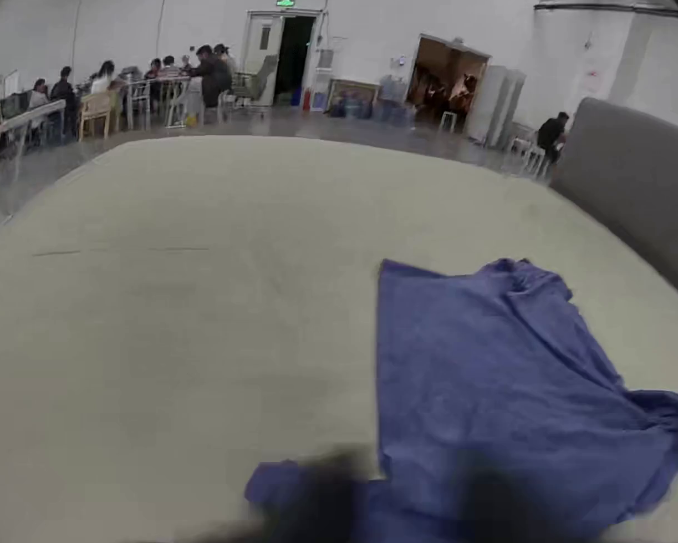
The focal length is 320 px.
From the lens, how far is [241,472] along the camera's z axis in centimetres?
21.2

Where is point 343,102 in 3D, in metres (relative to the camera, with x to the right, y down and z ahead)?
(-0.031, -3.278, 5.651)

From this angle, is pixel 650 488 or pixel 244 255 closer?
pixel 650 488

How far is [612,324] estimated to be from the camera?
41.6 cm

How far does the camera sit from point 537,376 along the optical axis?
296 millimetres

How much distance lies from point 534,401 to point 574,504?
0.120 metres

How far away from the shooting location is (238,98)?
4.604m

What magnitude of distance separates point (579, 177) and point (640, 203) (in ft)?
1.172

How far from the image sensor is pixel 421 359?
12.69 inches

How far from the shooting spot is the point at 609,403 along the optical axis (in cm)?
24.7

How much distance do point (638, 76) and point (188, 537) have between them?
9365 mm

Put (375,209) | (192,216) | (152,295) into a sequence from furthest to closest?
(375,209) > (192,216) > (152,295)

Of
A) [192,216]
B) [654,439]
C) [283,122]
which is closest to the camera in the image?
[654,439]

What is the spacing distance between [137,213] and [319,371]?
20.47 inches

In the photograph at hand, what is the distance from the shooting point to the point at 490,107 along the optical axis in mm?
5530

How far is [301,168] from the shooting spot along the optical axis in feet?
2.841

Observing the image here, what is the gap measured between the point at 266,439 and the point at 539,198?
3.991ft

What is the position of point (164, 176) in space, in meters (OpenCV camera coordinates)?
(-0.473, -0.259, 0.758)

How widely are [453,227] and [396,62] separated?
21.975ft

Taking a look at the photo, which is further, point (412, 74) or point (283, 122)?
point (412, 74)

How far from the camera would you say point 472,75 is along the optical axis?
6142 mm

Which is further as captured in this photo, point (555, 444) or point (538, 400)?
point (538, 400)

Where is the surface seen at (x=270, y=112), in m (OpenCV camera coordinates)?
(-1.392, -2.986, 5.511)
